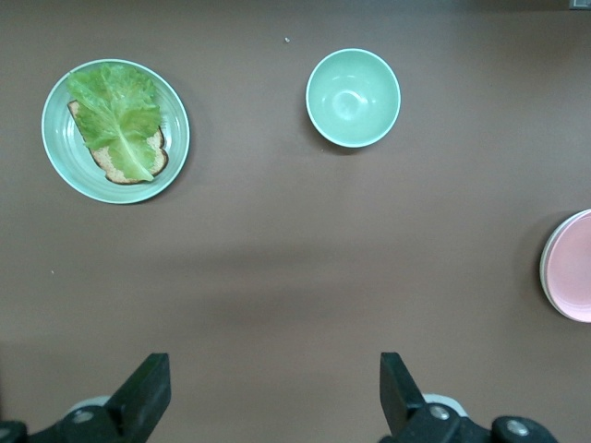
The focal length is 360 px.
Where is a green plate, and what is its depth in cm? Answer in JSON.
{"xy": [68, 154], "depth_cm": 50.4}
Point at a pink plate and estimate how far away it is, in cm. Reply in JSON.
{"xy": [565, 267], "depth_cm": 60.5}
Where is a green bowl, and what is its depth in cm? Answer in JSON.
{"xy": [354, 89], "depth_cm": 53.2}
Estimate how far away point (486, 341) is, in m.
0.615
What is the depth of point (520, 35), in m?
0.565
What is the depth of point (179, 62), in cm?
52.0
